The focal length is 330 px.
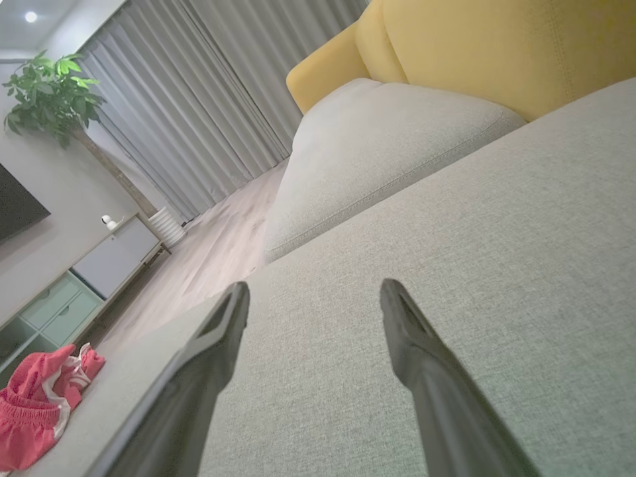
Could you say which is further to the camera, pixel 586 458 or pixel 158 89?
pixel 158 89

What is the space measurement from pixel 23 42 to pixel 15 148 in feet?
4.32

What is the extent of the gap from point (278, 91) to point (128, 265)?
7.502ft

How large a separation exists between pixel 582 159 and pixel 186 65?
155.15 inches

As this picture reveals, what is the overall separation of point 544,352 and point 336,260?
21.9 cm

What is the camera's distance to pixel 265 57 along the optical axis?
133.95 inches

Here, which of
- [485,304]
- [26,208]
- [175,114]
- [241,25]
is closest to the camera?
[485,304]

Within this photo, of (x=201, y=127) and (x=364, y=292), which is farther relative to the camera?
(x=201, y=127)

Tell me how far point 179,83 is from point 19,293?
2538mm

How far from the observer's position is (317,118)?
5.542 ft

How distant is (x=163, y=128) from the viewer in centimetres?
374.1

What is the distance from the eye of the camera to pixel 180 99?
3605 mm

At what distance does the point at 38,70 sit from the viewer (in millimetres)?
2728

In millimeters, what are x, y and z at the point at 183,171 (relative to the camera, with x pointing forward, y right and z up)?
(3954, -1622, 796)

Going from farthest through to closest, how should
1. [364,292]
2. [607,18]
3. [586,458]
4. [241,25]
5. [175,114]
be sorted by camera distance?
[175,114] → [241,25] → [607,18] → [364,292] → [586,458]

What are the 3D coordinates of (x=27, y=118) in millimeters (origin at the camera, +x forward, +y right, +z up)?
(2731, -2483, 1028)

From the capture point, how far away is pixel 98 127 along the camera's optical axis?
11.926 feet

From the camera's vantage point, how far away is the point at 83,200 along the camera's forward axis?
296.4 centimetres

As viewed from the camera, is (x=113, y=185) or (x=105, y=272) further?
(x=113, y=185)

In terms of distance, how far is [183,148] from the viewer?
3835 mm

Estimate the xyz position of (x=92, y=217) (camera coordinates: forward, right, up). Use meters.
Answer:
(2.957, -2.081, 0.193)

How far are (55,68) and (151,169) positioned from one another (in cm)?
133.6

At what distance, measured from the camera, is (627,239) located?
193 millimetres
